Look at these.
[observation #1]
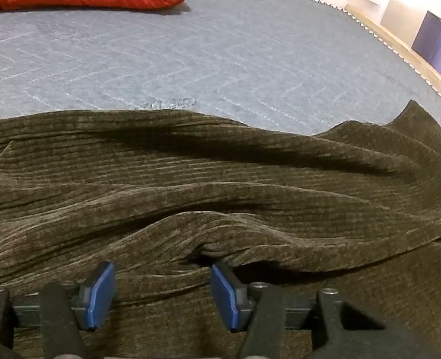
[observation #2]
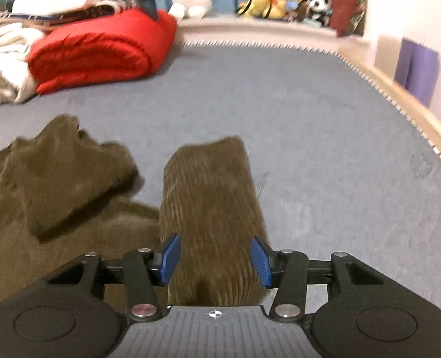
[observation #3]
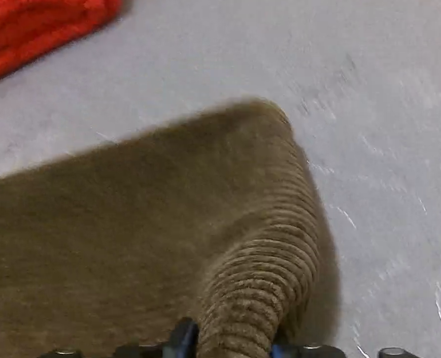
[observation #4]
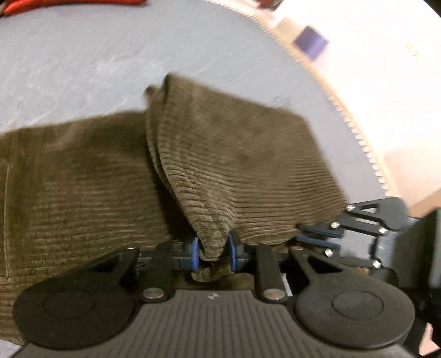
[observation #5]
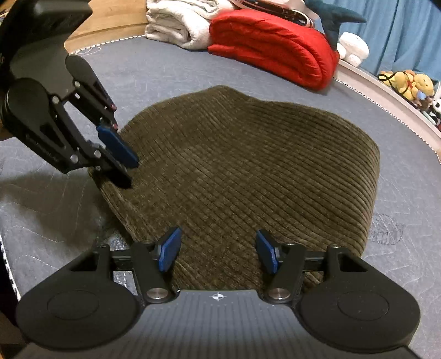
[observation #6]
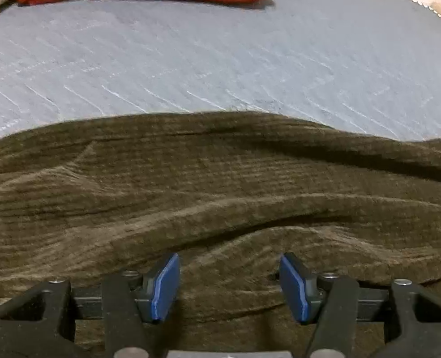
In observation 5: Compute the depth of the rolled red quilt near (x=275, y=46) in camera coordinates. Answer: 67 centimetres
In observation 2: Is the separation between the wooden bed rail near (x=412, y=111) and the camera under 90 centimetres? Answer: yes
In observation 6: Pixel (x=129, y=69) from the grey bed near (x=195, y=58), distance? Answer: 10 centimetres
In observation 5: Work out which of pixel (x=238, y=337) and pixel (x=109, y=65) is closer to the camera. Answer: pixel (x=238, y=337)
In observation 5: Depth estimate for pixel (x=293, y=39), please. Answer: 60 centimetres
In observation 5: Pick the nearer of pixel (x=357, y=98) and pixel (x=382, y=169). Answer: pixel (x=382, y=169)
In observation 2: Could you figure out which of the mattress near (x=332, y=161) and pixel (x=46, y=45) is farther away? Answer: pixel (x=46, y=45)
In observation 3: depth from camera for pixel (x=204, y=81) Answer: 44 centimetres
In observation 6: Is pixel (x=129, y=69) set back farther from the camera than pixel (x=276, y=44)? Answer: no
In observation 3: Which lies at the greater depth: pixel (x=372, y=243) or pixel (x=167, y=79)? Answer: pixel (x=167, y=79)
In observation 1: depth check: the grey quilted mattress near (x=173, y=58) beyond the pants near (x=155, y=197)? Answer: yes
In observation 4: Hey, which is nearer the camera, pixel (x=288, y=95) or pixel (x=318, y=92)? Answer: pixel (x=288, y=95)
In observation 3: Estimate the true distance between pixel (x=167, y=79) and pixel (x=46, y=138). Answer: 19 centimetres
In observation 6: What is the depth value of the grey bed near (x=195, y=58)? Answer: 47 centimetres
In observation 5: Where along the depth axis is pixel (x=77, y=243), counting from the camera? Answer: 20 centimetres
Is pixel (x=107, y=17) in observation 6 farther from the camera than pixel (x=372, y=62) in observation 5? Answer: no
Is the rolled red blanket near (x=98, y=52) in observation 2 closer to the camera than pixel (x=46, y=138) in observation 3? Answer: no
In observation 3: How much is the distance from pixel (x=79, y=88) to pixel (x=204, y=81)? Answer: 24 centimetres
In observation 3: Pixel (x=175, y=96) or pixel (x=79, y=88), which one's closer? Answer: pixel (x=175, y=96)
